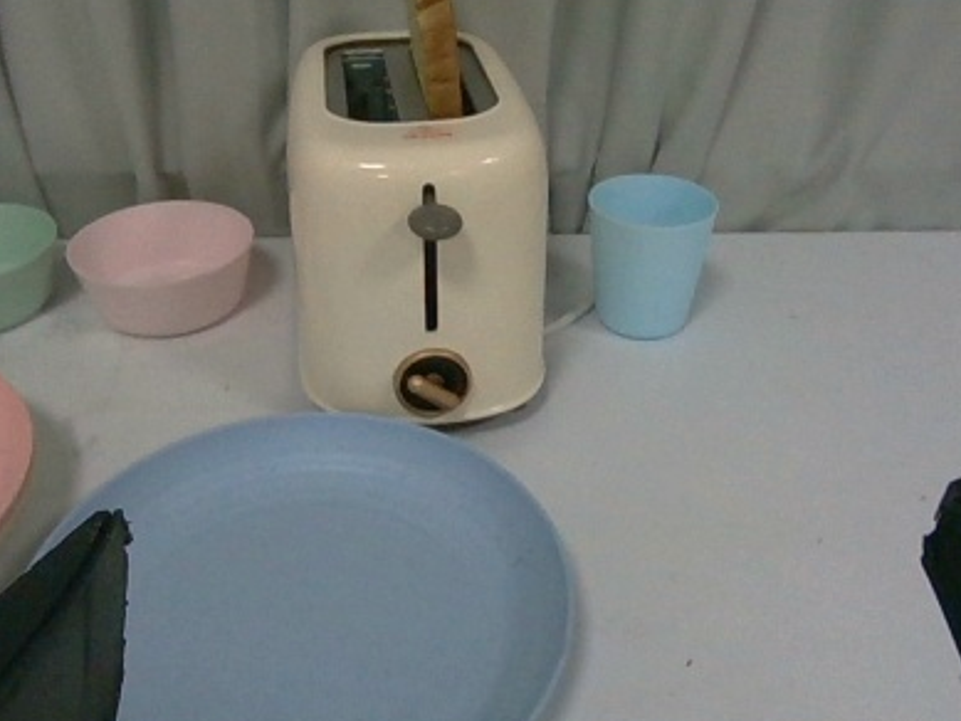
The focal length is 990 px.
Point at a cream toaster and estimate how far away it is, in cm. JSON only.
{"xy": [421, 216], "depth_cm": 45.4}
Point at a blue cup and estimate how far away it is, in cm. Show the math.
Location: (646, 253)
Endpoints: (651, 173), (660, 336)
Size in the image = sqrt((660 - 651)^2 + (336 - 173)^2) = 163 px
Actual size: about 10.5 cm
Distance = focal length * actual size / size in the image = 990 * 10.5 / 163 = 63.8 cm
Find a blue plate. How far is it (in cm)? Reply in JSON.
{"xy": [349, 586], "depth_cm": 43.6}
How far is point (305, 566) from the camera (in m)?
0.446
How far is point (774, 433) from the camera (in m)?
0.536
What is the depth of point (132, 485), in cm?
46.8
